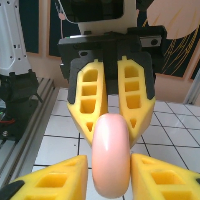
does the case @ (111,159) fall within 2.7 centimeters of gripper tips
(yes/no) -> Yes
